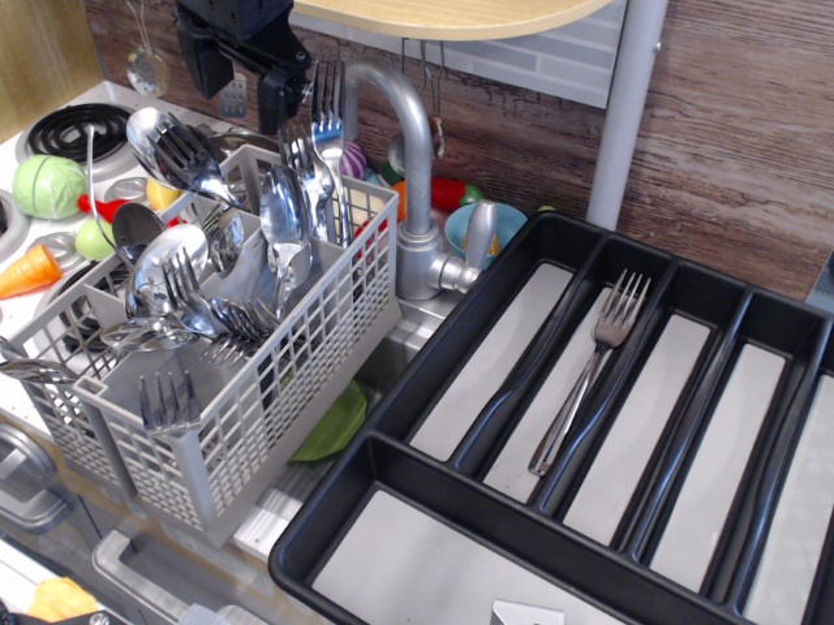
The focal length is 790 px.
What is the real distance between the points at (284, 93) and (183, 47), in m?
0.074
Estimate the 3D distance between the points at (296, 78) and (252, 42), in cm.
3.2
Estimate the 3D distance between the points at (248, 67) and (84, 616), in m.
0.328
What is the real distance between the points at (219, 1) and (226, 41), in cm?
2.5
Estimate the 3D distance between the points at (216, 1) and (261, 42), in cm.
3.3
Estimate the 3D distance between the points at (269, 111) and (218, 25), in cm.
5.7
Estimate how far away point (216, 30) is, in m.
0.463
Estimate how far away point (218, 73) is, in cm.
52.3
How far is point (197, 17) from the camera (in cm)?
46.9
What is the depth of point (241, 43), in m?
0.460
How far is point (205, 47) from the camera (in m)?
0.494
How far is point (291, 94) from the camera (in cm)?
48.1
